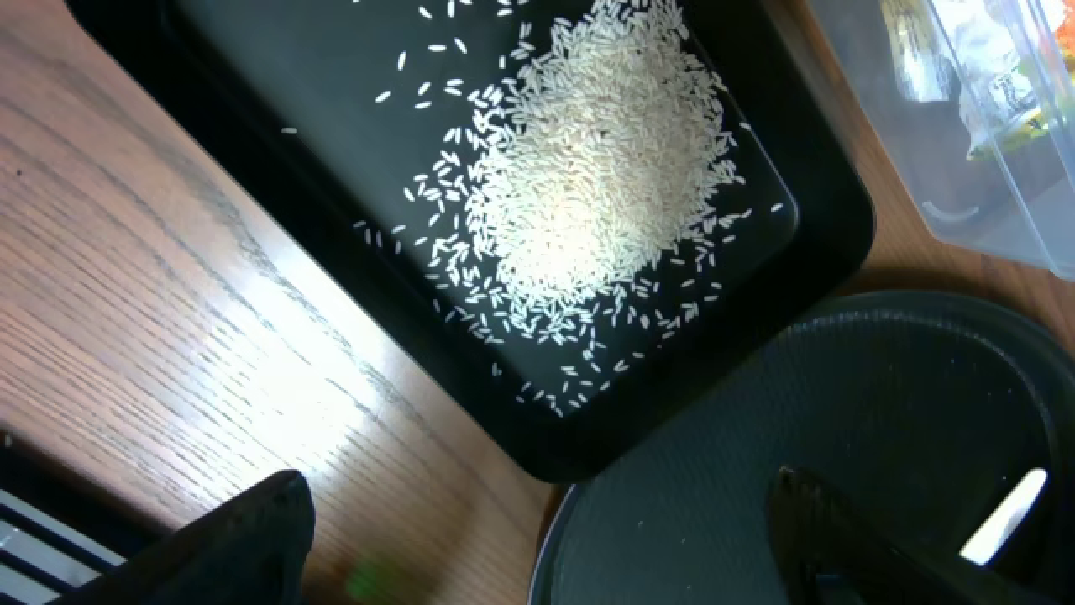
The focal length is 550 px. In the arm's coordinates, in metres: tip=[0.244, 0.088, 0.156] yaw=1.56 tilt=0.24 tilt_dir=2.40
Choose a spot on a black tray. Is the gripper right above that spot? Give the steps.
Black tray: pixel (311, 52)
Going straight down, the gripper lands at: (484, 278)
Error right in the picture ≈ -0.067 m
Error up in the picture ≈ 0.095 m
Picture right, in the arm's axes = (cos(yaw), sin(yaw)) = (cos(1.56), sin(1.56)) = (0.011, 1.000)
Picture up, in the arm's axes = (-sin(yaw), cos(yaw)) = (-1.000, 0.011)
Move = error right * picture right + error up * picture up = -0.067 * (0.011, 1.000) + 0.095 * (-1.000, 0.011) = (-0.096, -0.066) m
New position = tip + move = (0.244, 0.088) + (-0.096, -0.066) = (0.148, 0.022) m
Distance to move = sqrt((-0.096)^2 + (-0.066)^2) = 0.116 m
Lined up (within 0.02 m)? 0.116 >= 0.02, so no
